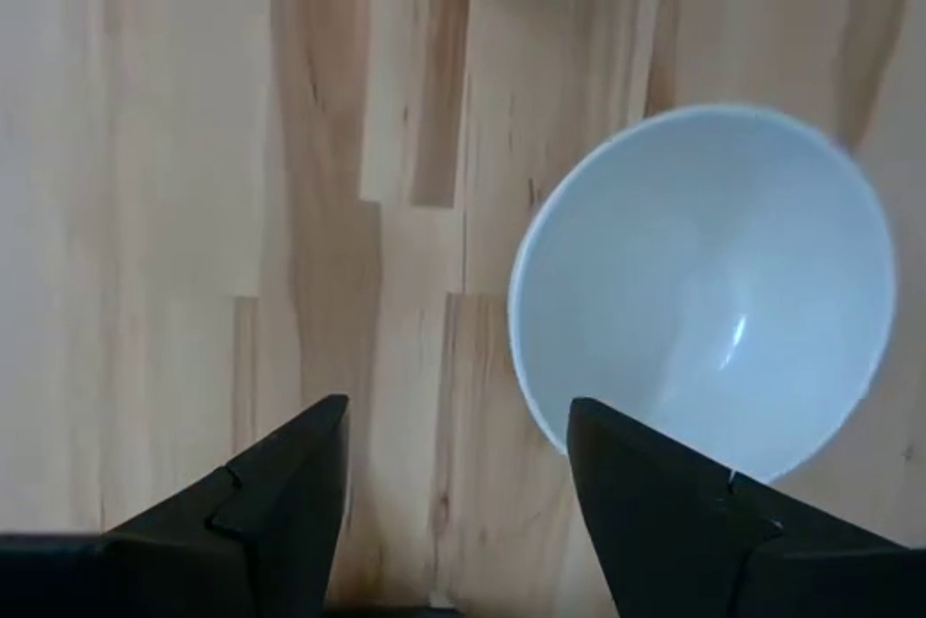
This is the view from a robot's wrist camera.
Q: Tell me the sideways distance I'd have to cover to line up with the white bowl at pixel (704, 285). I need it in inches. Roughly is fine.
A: 5 right
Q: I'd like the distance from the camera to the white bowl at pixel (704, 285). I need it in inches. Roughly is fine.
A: 10
